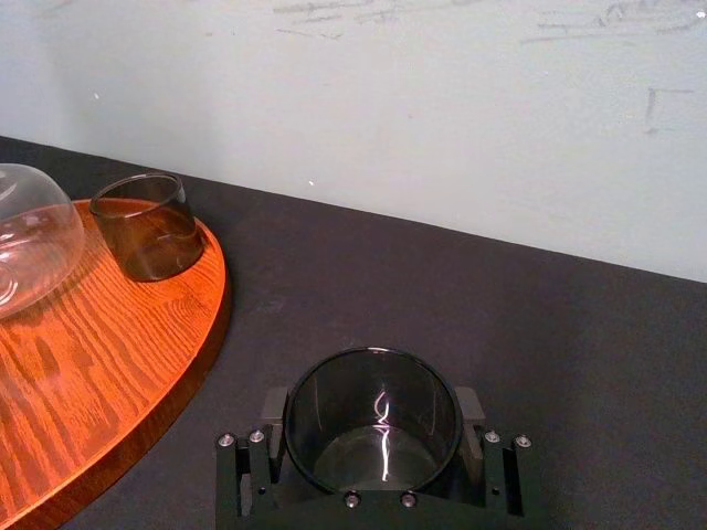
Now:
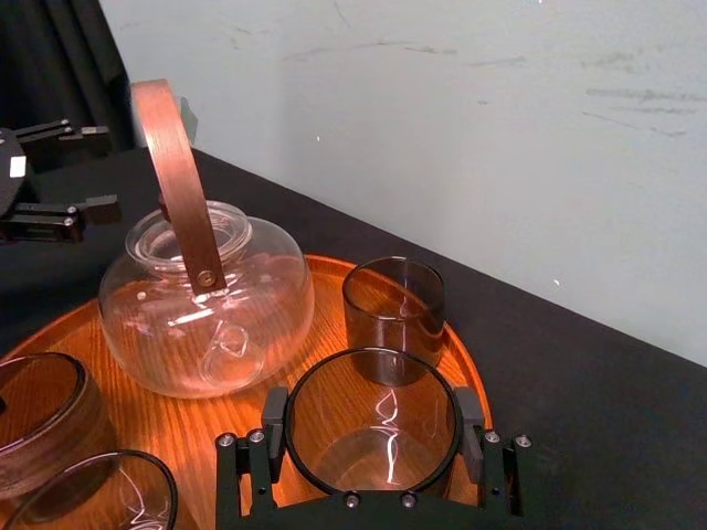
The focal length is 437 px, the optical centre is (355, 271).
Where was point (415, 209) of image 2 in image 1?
[193, 146]
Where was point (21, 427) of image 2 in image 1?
out of view
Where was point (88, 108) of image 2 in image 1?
out of view
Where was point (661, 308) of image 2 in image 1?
[375, 183]
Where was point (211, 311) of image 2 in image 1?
out of view
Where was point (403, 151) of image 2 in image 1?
[167, 93]
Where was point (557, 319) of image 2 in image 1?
[308, 210]
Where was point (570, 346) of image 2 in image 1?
[313, 226]
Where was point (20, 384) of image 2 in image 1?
out of view
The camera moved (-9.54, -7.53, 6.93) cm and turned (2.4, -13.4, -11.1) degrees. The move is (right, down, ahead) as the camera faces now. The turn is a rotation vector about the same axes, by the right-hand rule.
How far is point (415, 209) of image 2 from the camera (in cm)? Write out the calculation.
Same point in image 1: (193, 146)
Lens distortion: small
With the camera's turn undone = (193, 146) rotated by (-2.4, 13.4, 11.1) degrees = (326, 154)
Disparity in x = 326 − 415 = -89 px
Pixels from centre = 326 − 355 = -29 px
Depth = (focal length × move right − pixels from centre × move ahead) ÷ disparity = (437 × (-9.54) − (-29) × 6.93) ÷ (-89) = (-4168.98 − (-200.97)) ÷ (-89) = -3968.01 ÷ (-89) = 44.6 cm
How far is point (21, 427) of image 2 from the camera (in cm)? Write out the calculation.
Same point in image 1: out of view, so can't triangulate
Estimated depth ≈ 25.6 cm
